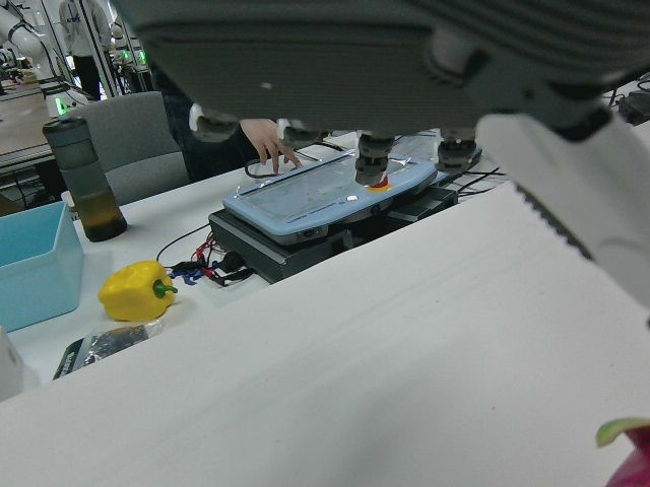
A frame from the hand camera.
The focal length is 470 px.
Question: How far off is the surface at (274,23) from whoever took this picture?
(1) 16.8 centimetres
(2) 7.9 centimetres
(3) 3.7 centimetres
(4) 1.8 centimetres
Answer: (2) 7.9 centimetres

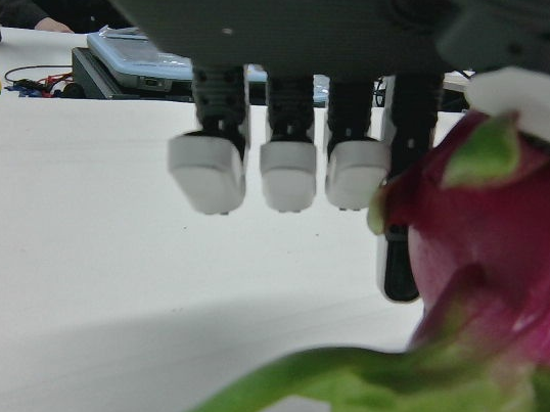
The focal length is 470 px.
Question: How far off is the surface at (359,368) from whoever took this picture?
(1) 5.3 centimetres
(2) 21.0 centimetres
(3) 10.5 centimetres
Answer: (3) 10.5 centimetres

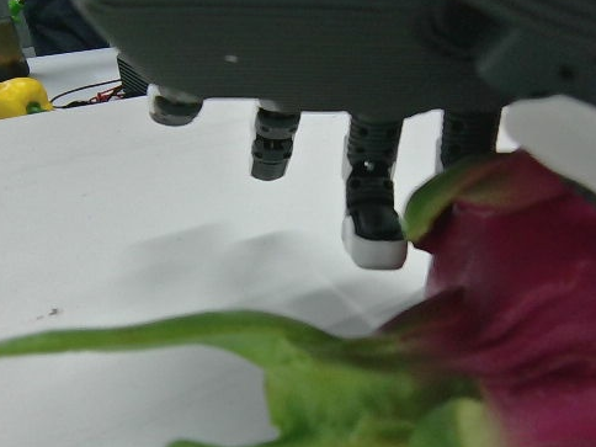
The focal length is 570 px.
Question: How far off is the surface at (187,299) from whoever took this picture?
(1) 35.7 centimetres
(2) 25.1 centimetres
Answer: (2) 25.1 centimetres

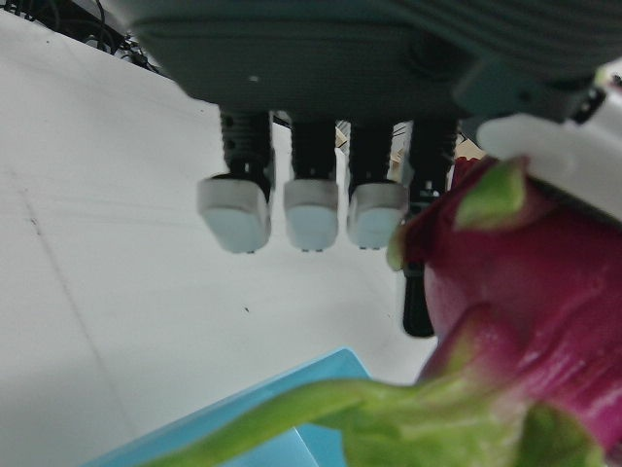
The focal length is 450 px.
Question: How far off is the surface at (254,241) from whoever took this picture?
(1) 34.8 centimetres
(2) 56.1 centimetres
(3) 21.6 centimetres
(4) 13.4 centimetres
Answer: (4) 13.4 centimetres

